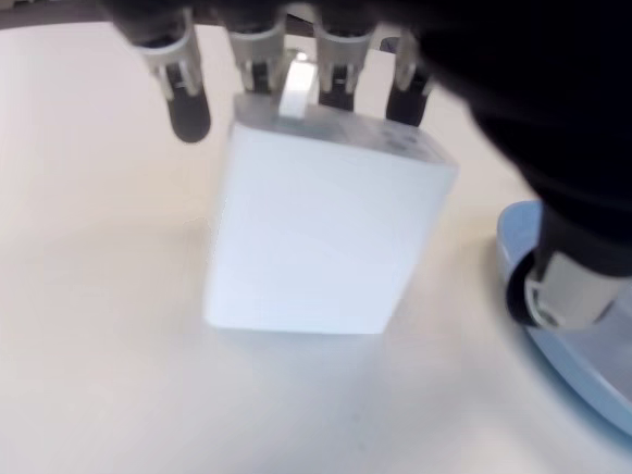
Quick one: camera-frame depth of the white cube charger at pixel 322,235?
0.11 metres
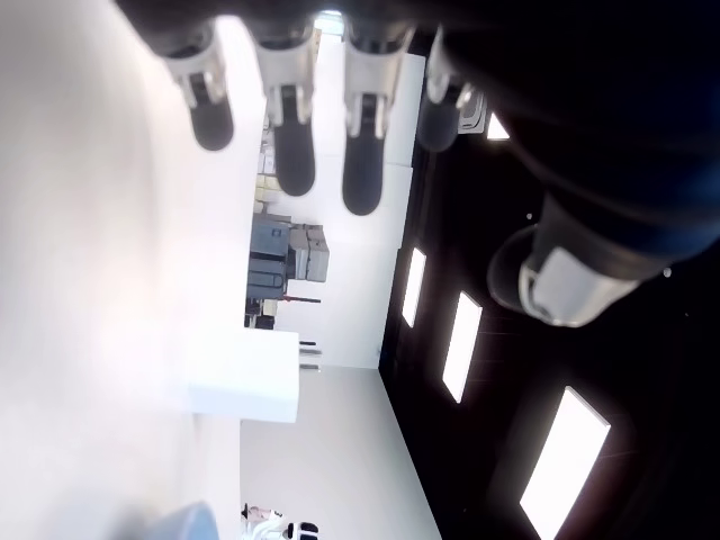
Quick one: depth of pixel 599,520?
1.46 metres
